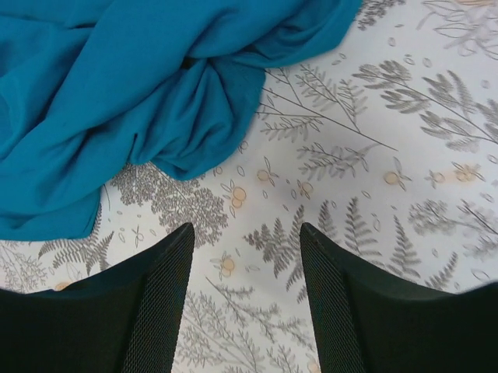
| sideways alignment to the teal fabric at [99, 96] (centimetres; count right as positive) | -9.6 |
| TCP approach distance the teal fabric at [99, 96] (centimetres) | 9.1 |
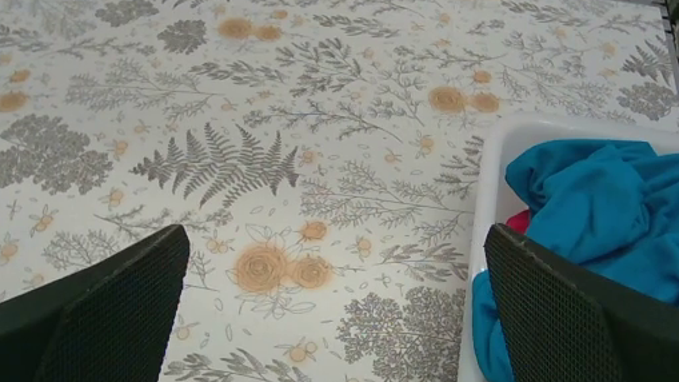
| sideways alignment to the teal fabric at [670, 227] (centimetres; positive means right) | +19.7 |
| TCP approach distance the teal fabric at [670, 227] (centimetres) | 9.1 |
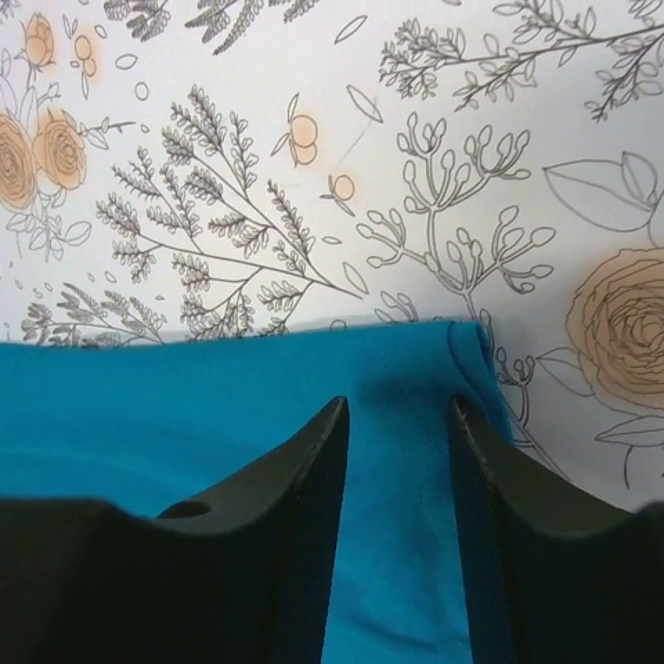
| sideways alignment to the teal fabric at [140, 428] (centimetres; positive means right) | -11.0 |
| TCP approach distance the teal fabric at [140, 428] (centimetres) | 3.6 |
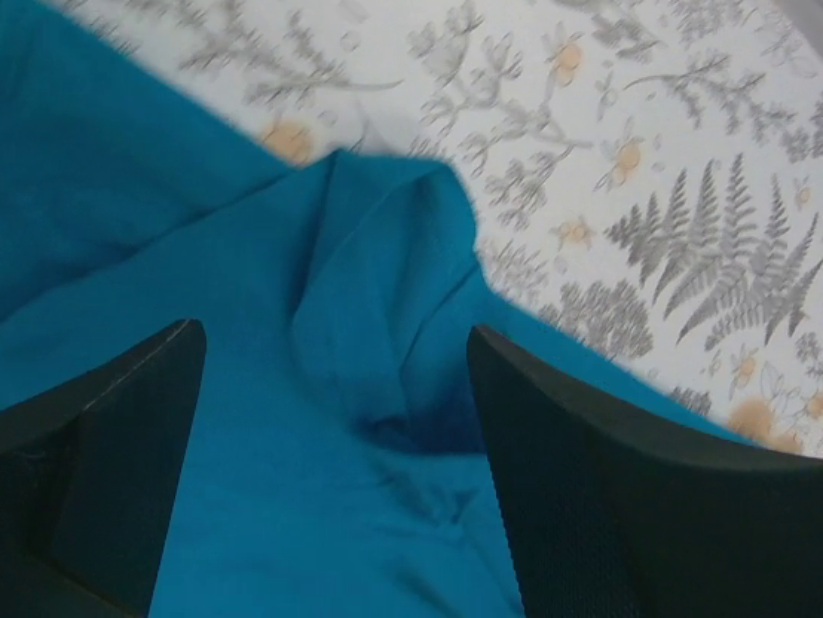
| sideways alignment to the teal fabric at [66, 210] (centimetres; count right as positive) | -9.4 |
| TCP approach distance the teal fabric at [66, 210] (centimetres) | 6.3 |
